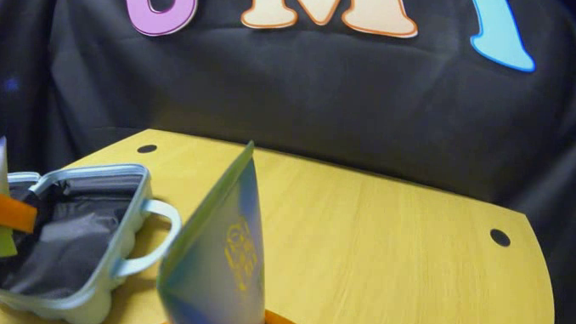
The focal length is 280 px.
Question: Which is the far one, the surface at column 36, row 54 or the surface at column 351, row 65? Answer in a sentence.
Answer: The surface at column 36, row 54 is further away.

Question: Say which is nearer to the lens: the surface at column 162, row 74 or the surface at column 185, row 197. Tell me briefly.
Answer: The surface at column 185, row 197, it seems.

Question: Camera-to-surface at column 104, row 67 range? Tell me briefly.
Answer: Approximately 714mm.

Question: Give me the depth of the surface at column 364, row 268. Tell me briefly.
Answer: Around 354mm.

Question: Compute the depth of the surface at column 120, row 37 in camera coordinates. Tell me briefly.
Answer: 652mm.

